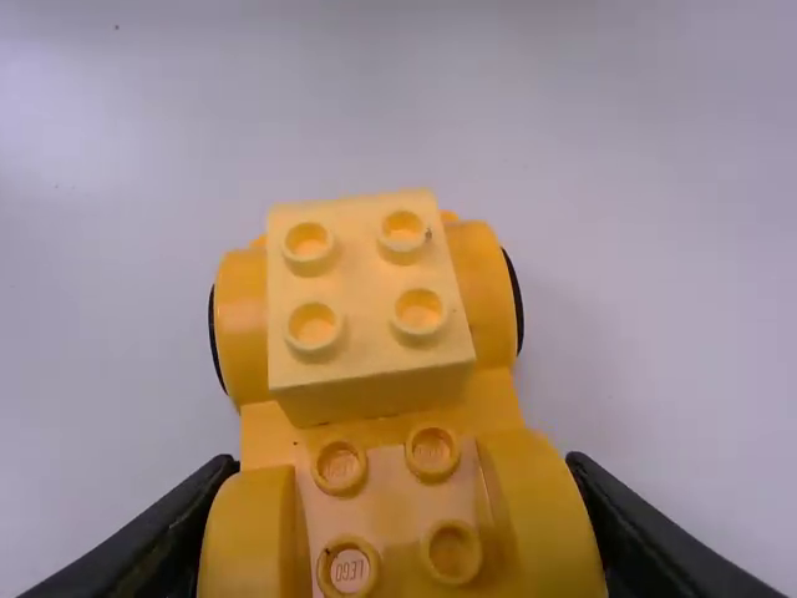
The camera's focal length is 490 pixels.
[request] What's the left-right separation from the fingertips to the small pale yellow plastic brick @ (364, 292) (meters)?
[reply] 0.007 to the left
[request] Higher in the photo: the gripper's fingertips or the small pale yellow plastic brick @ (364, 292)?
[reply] the small pale yellow plastic brick @ (364, 292)
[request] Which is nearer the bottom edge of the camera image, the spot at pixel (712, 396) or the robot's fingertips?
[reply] the robot's fingertips
